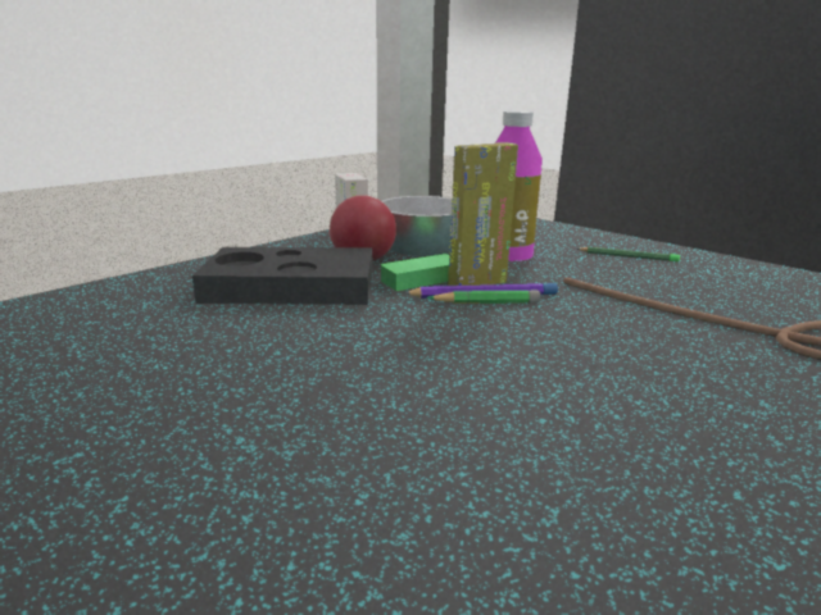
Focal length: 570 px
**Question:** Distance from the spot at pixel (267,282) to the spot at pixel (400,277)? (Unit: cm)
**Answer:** 11 cm

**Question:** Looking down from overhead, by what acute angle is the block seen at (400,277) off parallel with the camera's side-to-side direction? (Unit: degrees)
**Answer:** 31°

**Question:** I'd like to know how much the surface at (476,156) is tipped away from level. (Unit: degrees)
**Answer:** 90°

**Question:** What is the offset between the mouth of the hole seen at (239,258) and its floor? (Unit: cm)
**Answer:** 1 cm

